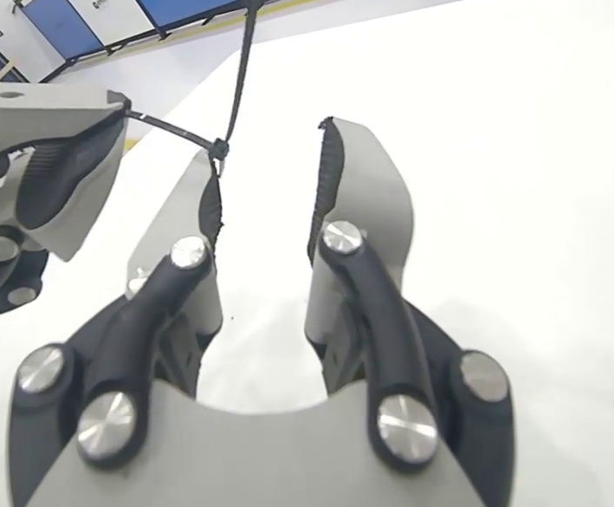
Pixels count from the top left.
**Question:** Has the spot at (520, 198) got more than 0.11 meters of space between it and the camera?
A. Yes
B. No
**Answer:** A. Yes

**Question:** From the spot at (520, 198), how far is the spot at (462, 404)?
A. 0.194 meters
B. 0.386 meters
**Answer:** A. 0.194 meters

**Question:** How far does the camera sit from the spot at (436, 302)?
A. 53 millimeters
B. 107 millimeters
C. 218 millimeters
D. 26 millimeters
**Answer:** C. 218 millimeters

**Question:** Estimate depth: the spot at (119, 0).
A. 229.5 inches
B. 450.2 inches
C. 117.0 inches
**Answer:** C. 117.0 inches

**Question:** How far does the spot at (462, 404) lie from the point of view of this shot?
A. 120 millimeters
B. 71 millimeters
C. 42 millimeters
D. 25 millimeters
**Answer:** B. 71 millimeters

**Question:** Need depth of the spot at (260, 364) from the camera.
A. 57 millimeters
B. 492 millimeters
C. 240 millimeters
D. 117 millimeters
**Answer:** C. 240 millimeters

